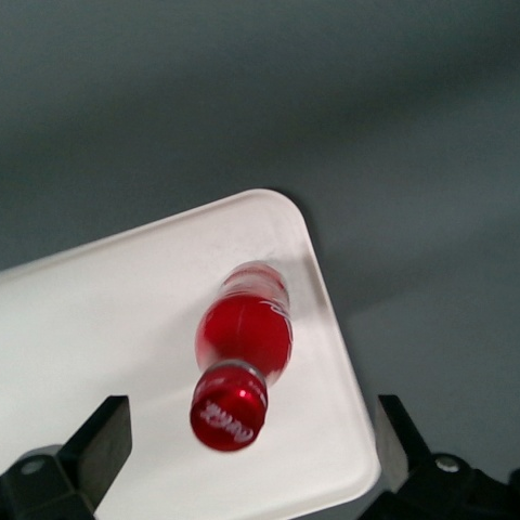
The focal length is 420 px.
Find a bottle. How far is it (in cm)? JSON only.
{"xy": [244, 329], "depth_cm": 19.4}
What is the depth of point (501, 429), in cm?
34.2
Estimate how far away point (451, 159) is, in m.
0.307
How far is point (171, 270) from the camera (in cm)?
31.5
